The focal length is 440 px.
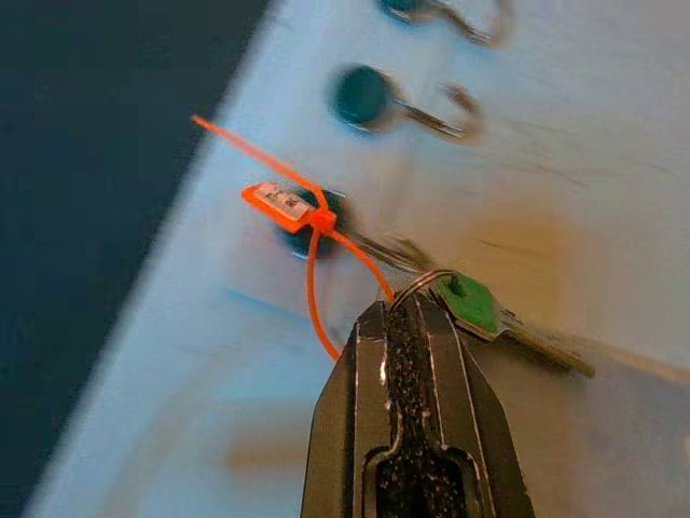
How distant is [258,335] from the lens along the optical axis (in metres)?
0.118

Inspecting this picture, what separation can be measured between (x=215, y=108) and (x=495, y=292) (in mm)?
101

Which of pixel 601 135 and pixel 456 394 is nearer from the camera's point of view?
pixel 456 394

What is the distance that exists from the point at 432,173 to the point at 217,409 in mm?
92

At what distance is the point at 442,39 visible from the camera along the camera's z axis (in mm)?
146

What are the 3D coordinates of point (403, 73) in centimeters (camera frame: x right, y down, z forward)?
(1.8, -5.9, 14.1)

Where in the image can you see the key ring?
[426, 277]

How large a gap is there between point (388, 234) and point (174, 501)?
8.9 cm

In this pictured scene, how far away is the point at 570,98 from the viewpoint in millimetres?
150

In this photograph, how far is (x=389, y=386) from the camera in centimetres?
7.4

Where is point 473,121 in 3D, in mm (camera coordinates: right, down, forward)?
(40, -44, 141)

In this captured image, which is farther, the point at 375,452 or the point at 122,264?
the point at 122,264

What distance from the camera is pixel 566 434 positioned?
12.0cm

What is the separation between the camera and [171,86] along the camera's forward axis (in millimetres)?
133

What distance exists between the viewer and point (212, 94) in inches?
5.27

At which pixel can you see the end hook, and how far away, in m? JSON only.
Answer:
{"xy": [384, 250], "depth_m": 0.128}

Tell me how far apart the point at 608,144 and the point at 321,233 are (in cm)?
10.4

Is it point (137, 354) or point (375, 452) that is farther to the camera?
point (137, 354)

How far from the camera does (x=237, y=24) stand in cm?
14.0
